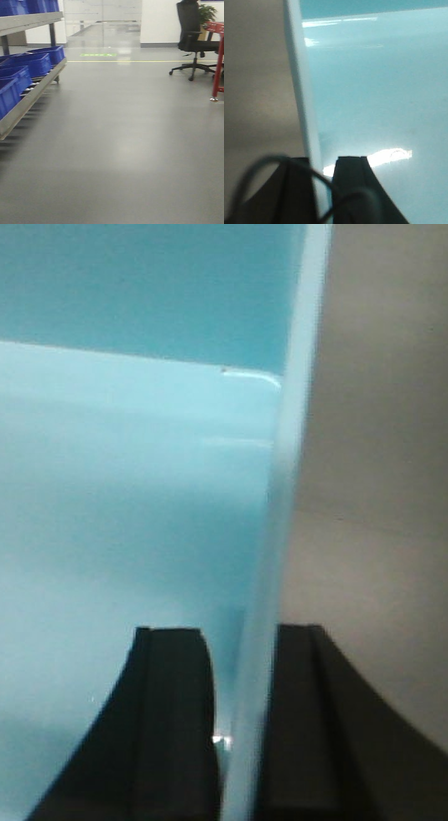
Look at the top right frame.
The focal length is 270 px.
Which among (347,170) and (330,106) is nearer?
(347,170)

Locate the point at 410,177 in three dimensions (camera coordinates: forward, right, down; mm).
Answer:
(195, 51, 45)

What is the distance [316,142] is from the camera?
0.321 feet

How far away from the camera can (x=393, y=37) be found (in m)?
0.206

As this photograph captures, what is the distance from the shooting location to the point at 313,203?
8.2cm

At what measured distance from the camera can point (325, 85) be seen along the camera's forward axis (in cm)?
19.5

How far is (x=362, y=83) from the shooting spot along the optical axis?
0.652 ft

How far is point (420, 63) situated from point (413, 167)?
77 millimetres

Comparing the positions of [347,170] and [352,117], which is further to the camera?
[352,117]

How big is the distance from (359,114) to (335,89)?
25 mm

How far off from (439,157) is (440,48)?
0.271 feet

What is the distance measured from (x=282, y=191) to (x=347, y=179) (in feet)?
0.067

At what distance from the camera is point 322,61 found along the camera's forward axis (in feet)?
0.646

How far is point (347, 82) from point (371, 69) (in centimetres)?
2.1

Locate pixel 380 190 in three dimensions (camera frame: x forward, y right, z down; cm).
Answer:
(8.6, 1.3, 2.4)

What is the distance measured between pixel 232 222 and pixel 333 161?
119mm

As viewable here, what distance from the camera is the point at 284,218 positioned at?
74 millimetres

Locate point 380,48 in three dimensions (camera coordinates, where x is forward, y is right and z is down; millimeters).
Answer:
(203, 33, -47)

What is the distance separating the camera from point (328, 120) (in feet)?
0.625

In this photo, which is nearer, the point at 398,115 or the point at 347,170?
the point at 347,170

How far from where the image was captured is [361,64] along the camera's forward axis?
0.658 ft
